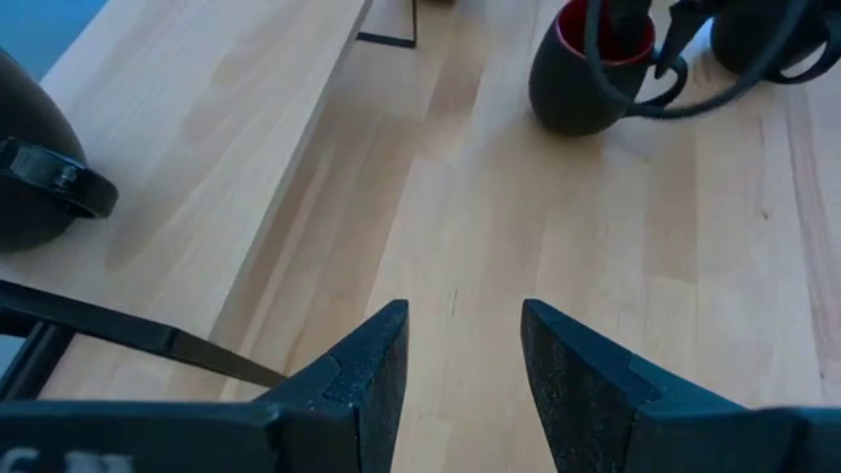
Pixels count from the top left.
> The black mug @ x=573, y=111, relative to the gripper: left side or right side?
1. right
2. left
1. right
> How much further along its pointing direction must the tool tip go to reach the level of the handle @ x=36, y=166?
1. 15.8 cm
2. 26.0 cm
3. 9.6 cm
3. 9.6 cm
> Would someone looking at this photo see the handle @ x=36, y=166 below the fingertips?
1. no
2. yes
1. no
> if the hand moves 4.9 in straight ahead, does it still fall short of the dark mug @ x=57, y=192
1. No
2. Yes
1. No
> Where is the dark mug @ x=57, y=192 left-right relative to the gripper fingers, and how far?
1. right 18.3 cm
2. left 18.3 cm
2. left 18.3 cm
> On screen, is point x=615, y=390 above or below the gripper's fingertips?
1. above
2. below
2. below
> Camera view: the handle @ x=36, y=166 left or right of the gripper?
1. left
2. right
1. left
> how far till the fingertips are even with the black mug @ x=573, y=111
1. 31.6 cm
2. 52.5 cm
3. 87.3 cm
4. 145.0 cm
1. 31.6 cm
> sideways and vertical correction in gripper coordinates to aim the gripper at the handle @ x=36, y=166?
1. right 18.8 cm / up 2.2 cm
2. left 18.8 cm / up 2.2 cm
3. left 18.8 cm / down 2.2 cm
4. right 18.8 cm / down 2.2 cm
2. left 18.8 cm / up 2.2 cm
